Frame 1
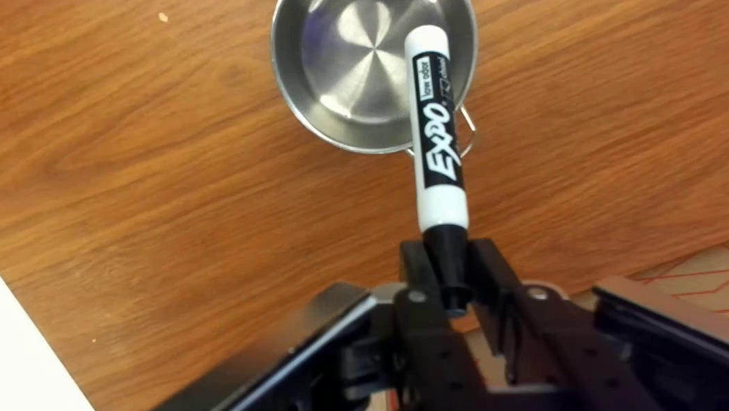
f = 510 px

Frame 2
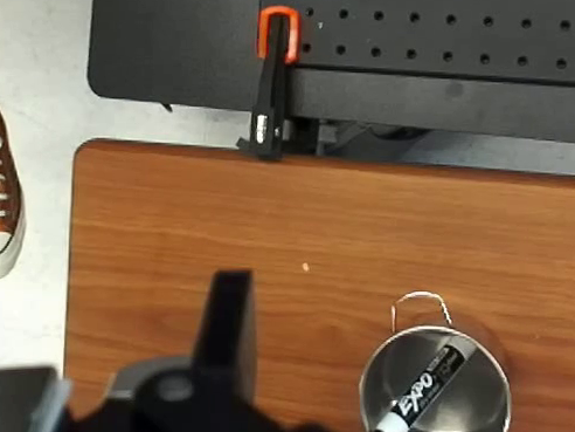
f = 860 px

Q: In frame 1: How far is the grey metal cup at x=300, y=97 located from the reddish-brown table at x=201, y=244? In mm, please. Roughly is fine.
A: 141mm
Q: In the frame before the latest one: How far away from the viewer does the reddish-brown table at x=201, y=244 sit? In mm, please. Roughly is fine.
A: 349mm
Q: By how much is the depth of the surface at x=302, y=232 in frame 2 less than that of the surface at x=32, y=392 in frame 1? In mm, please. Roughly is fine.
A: 671mm
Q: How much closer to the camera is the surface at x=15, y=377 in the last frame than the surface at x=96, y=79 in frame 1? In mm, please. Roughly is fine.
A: 198mm
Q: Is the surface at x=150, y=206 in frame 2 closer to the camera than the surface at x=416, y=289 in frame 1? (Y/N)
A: N
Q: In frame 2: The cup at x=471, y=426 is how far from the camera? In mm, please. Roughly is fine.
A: 594mm
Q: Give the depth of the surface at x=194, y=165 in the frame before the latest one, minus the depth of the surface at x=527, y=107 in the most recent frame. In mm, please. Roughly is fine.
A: -260mm
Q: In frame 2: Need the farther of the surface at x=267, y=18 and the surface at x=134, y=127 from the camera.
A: the surface at x=134, y=127
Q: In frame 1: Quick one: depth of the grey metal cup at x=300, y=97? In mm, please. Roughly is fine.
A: 269mm
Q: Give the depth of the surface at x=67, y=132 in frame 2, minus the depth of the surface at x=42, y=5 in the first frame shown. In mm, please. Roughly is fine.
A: 1225mm
